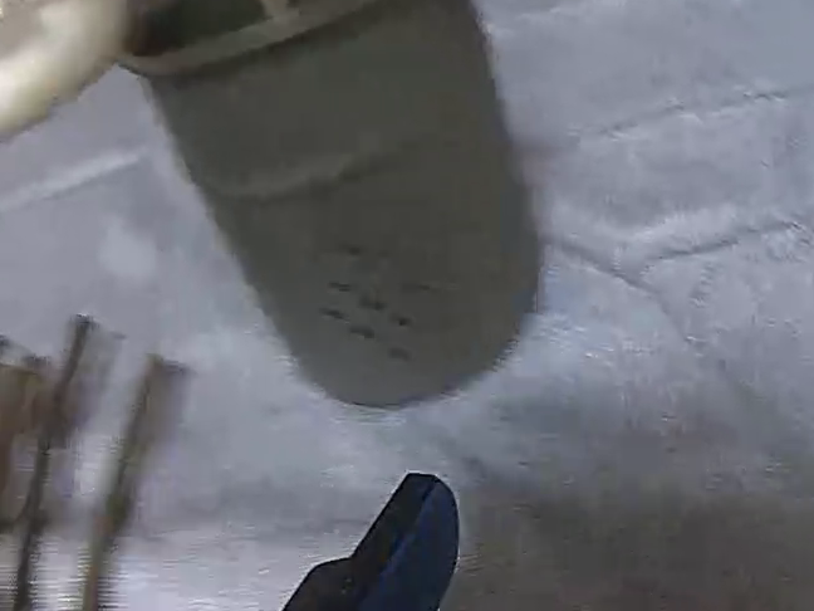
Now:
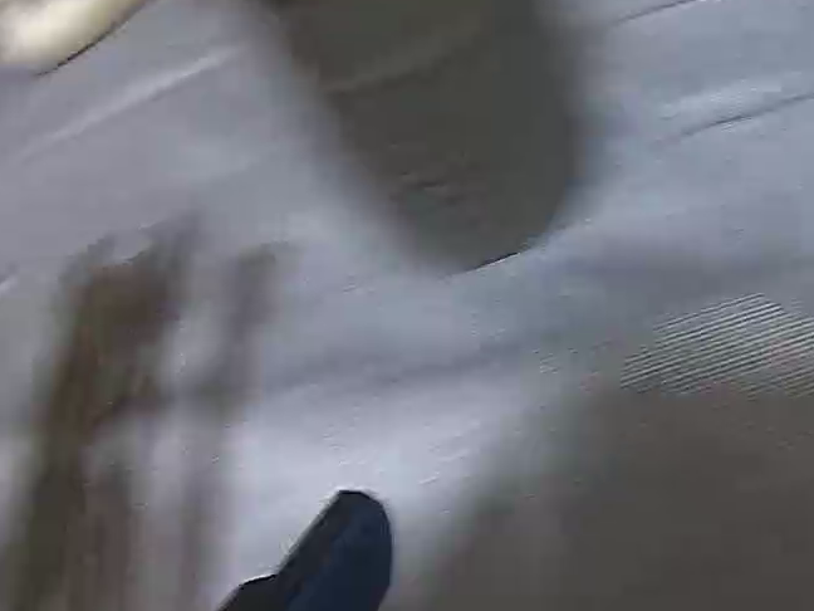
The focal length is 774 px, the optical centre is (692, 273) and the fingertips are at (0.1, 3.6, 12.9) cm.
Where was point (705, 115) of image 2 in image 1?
[670, 243]
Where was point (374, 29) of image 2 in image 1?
[305, 123]
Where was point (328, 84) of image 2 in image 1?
[251, 183]
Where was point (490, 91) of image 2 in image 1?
[431, 207]
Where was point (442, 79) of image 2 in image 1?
[376, 191]
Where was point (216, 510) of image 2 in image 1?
out of view
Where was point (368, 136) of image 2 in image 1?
[297, 246]
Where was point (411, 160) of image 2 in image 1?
[341, 277]
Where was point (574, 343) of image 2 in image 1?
[516, 489]
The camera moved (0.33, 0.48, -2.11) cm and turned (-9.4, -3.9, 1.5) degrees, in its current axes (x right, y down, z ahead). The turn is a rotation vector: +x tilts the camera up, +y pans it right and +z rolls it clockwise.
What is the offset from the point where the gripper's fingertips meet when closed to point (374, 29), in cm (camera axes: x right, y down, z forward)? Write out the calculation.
Same point in image 1: (305, 123)
Lens distortion: too large to triangulate
Depth: about 14.5 cm
Right of the camera: about -6.6 cm
Down from the camera: about -5.1 cm
From the fingertips = (right, down, depth) - fingertips = (-6.6, -5.1, 14.5) - (0.1, 3.6, 12.9) = (-6.7, -8.7, 1.6) cm
If I closed now, would that point be between the fingertips? no
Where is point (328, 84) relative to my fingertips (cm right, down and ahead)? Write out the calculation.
Same point in image 1: (251, 183)
Lens distortion: too large to triangulate
Depth: about 15.4 cm
Right of the camera: about -8.1 cm
Down from the camera: about -4.2 cm
From the fingertips = (right, down, depth) - fingertips = (-8.1, -4.2, 15.4) - (0.1, 3.6, 12.9) = (-8.2, -7.8, 2.5) cm
If I closed now, would that point be between the fingertips? no
